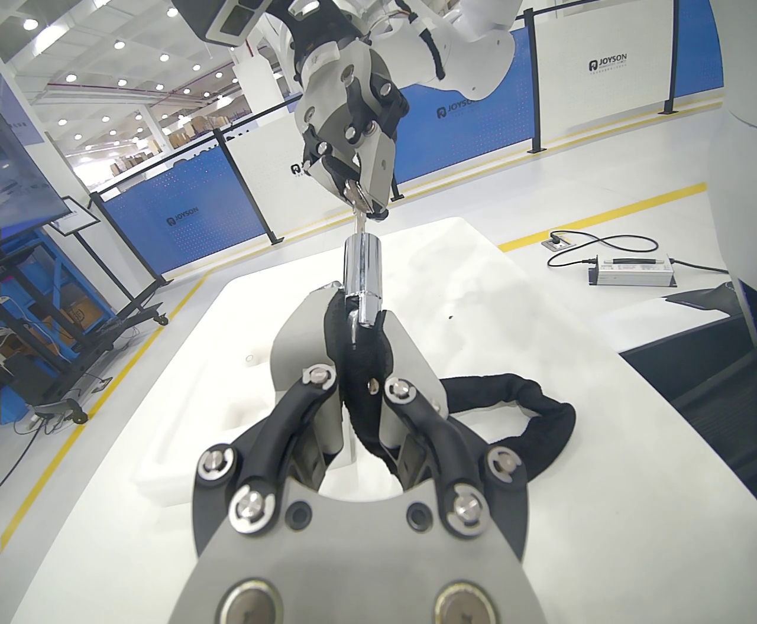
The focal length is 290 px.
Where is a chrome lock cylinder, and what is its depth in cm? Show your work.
Pixel: (362, 262)
Opposite edges: (343, 279), (381, 279)
Size in the image = 381 − 343 = 38 px
Physical size ≈ 1.7 cm
Distance from the camera = focal length × physical size / size in the image = 290 × 1.7 / 38 = 13.0 cm
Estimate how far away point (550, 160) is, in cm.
236.9
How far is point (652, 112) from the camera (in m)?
2.505
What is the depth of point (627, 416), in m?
0.216
